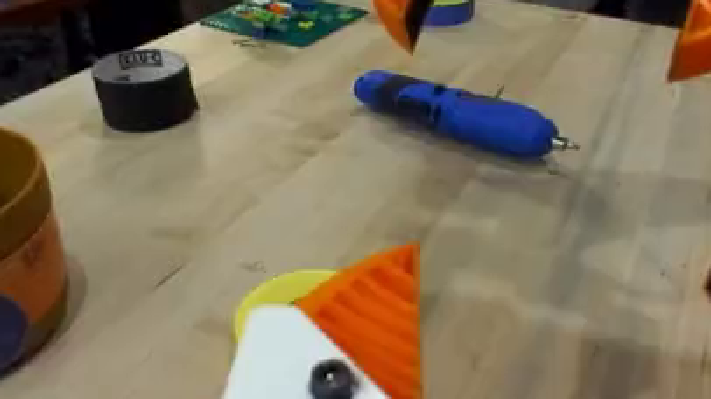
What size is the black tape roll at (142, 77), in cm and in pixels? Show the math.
Actual span: about 8.0 cm
Edges: (100, 101), (189, 78)
Span in the image = sqrt((189 - 100)^2 + (101 - 78)^2) = 92 px
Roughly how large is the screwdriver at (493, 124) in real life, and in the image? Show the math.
Actual span: about 22.3 cm
Edges: (354, 84), (576, 148)
Span in the image = sqrt((576 - 354)^2 + (148 - 84)^2) = 231 px
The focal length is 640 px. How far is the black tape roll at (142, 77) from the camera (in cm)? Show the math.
Distance from the camera = focal length * actual span / span in the image = 640 * 8.0 / 92 = 55.7 cm
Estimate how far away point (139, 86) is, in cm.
56.8
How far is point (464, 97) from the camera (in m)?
0.580
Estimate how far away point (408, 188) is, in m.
0.530
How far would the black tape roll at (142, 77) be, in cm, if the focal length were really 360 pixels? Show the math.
Distance from the camera = focal length * actual span / span in the image = 360 * 8.0 / 92 = 31.3 cm
